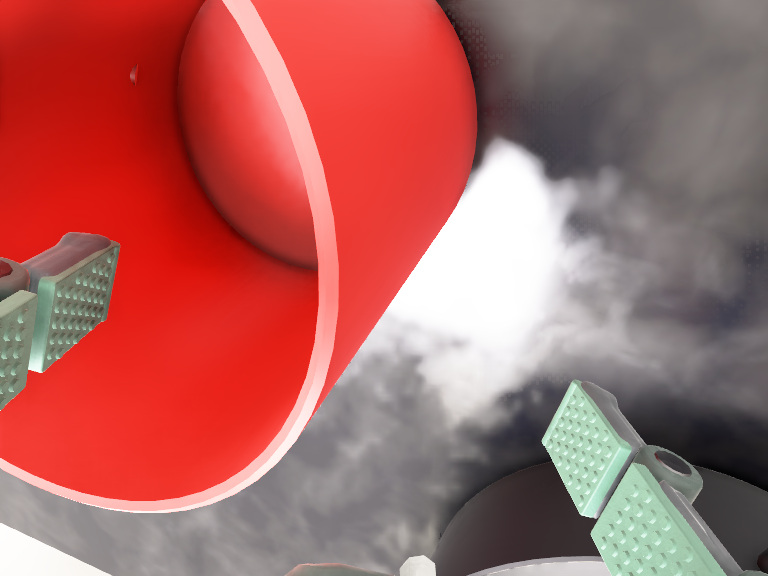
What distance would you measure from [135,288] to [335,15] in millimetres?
161

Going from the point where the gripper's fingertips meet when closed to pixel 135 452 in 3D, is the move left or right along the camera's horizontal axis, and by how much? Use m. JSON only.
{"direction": "left", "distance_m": 0.064}

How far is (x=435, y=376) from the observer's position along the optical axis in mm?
309

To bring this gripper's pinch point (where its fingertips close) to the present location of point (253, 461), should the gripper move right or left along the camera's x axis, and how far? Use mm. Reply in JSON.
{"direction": "left", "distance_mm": 19}

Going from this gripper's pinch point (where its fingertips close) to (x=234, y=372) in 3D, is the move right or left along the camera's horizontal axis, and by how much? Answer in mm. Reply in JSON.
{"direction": "left", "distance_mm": 44}

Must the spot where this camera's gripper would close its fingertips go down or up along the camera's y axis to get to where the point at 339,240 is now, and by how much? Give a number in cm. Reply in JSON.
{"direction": "up", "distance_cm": 2.7}

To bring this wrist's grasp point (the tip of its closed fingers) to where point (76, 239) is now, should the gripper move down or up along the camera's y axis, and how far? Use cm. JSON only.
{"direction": "up", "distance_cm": 3.1}

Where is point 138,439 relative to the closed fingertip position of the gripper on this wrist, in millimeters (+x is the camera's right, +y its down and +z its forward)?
(-66, 29, 6)

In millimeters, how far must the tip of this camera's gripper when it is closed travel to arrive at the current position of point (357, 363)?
153

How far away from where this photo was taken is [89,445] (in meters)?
0.173

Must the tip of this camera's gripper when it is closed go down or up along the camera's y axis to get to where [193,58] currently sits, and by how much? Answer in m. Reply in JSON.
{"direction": "up", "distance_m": 0.129}

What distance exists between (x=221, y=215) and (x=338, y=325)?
0.214 meters

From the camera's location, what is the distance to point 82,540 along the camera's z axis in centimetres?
48.4

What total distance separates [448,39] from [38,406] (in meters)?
0.192

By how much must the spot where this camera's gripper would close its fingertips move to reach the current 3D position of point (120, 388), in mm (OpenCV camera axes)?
(-81, 17, 26)

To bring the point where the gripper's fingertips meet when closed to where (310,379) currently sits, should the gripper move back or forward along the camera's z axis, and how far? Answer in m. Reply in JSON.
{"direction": "back", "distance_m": 0.056}

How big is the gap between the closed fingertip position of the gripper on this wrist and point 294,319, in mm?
81

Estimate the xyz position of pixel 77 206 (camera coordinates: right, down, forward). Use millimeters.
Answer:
(-125, -33, 232)

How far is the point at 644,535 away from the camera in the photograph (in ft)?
0.420

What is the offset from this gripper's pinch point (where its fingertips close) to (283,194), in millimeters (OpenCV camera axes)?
(-40, -66, 117)
